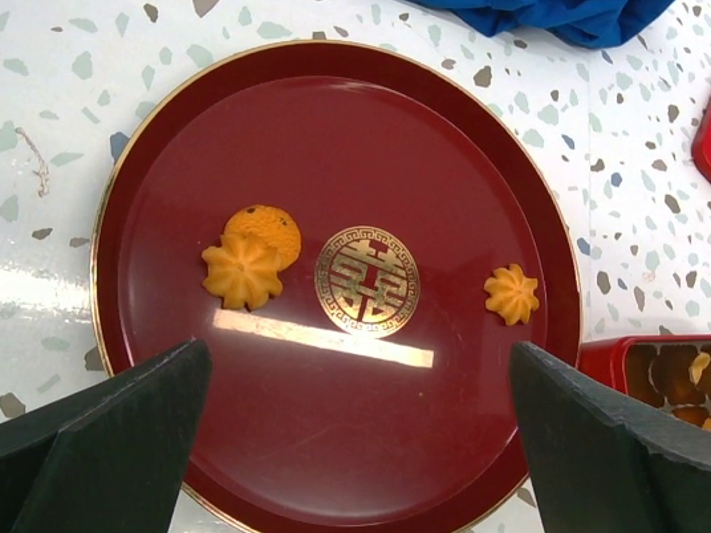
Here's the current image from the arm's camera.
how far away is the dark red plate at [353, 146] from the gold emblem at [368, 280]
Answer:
about 90 millimeters
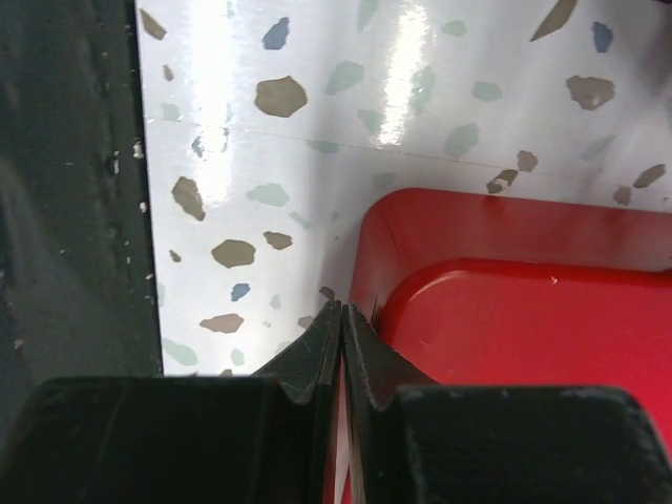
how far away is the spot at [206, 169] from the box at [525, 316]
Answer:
about 128 millimeters
